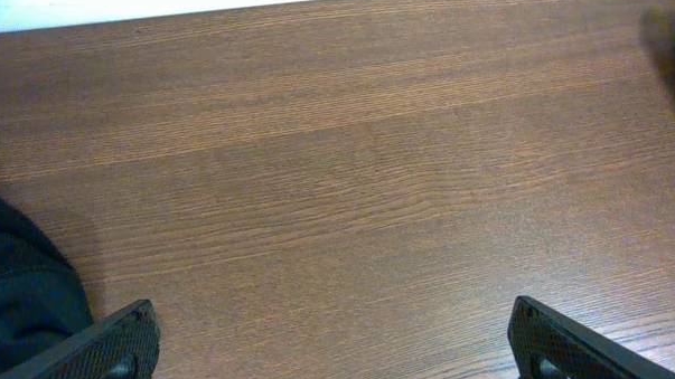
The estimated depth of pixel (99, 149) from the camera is 323 mm.
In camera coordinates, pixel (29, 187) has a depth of 309 mm.
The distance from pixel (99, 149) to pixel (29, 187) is 63 mm.
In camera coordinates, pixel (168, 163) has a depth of 327 mm.
